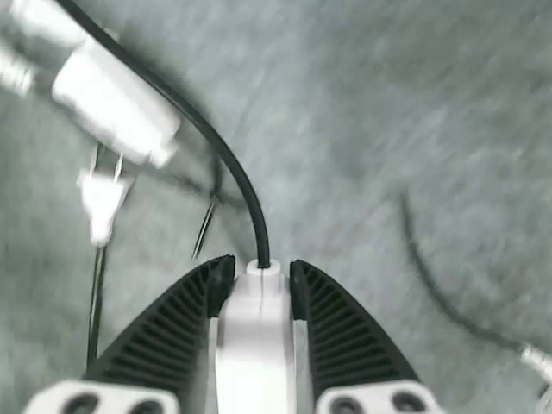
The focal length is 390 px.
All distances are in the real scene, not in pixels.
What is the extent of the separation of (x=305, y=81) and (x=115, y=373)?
150 mm

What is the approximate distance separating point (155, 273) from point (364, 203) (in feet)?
0.42

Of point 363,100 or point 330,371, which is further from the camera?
point 363,100

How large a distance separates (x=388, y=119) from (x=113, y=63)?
13.0 centimetres

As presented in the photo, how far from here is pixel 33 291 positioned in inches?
9.44

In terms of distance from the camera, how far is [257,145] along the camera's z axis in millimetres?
200

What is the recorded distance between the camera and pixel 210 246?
8.79 inches

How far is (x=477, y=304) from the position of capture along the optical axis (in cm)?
23.0

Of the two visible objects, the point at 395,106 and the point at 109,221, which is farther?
the point at 109,221

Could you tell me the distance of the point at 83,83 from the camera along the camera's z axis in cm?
17.6

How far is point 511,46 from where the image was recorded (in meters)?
0.18

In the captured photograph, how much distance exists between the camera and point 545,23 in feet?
0.57

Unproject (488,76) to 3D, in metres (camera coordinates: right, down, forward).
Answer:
(0.101, -0.059, 0.184)

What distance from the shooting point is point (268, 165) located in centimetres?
20.4

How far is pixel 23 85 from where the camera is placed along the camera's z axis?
194mm

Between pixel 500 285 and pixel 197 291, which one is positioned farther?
pixel 500 285

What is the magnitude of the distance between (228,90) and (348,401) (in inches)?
6.00

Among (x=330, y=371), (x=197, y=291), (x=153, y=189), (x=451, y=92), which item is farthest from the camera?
(x=153, y=189)

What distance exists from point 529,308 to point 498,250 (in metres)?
0.05

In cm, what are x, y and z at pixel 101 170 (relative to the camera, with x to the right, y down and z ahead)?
(-9.0, -1.7, 20.8)

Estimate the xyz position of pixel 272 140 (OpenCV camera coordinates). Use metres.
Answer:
(0.000, -0.032, 0.199)

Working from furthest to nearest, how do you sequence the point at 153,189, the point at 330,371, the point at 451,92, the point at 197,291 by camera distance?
the point at 153,189, the point at 451,92, the point at 197,291, the point at 330,371

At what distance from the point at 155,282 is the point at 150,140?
0.09 m
